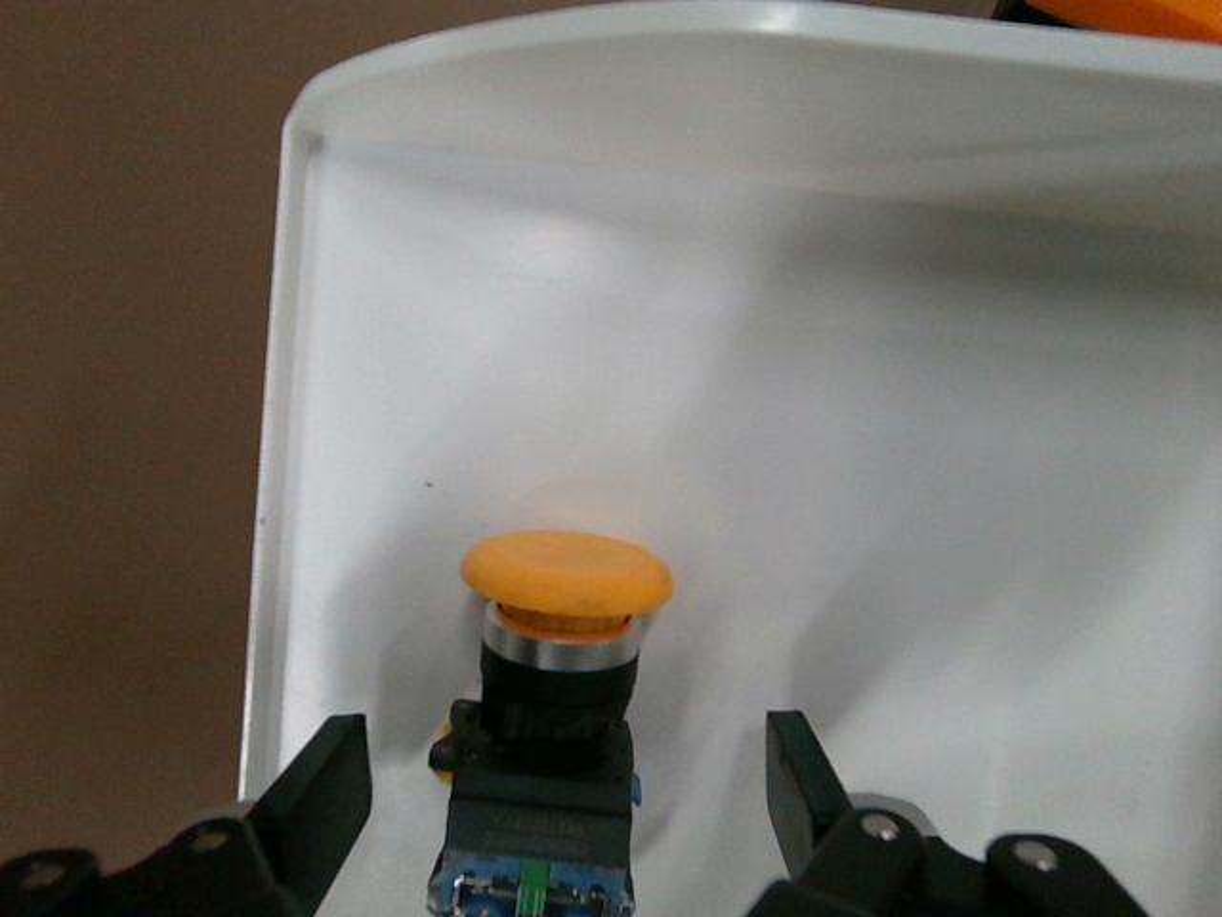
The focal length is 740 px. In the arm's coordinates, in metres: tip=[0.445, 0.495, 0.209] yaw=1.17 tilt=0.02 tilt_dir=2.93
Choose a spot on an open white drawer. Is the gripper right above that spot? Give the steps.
Open white drawer: pixel (802, 383)
Spot straight below the gripper: (566, 730)
Offset right in the image ≈ 0.050 m
Offset up in the image ≈ 0.076 m
Image right, in the arm's axes = (cos(yaw), sin(yaw)) = (cos(1.17), sin(1.17)) = (0.390, 0.921)
Image up, in the arm's axes = (-sin(yaw), cos(yaw)) = (-0.921, 0.390)
Move = offset right · image right + offset up · image up = 0.050 · (0.390, 0.921) + 0.076 · (-0.921, 0.390) = (-0.050, 0.076) m
Target = tip + move = (0.445, 0.495) + (-0.050, 0.076) = (0.395, 0.571) m
Length of the move = √((-0.050)² + 0.076²) = 0.091 m
Lined up (within 0.02 m)? 0.091 ≥ 0.02, so no
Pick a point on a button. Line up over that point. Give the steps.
Button: pixel (556, 686)
Spot straight below the gripper: (566, 730)
Offset right in the image ≈ 0.000 m
Offset up in the image ≈ 0.023 m
Image right, in the arm's axes = (cos(yaw), sin(yaw)) = (cos(1.17), sin(1.17)) = (0.390, 0.921)
Image up, in the arm's axes = (-sin(yaw), cos(yaw)) = (-0.921, 0.390)
Move = offset right · image right + offset up · image up = 0.000 · (0.390, 0.921) + 0.023 · (-0.921, 0.390) = (-0.021, 0.009) m
Target = tip + move = (0.445, 0.495) + (-0.021, 0.009) = (0.424, 0.504) m
Length of the move = √((-0.021)² + 0.009²) = 0.023 m
Lined up before the move (within 0.02 m)? 0.023 ≥ 0.02, so no
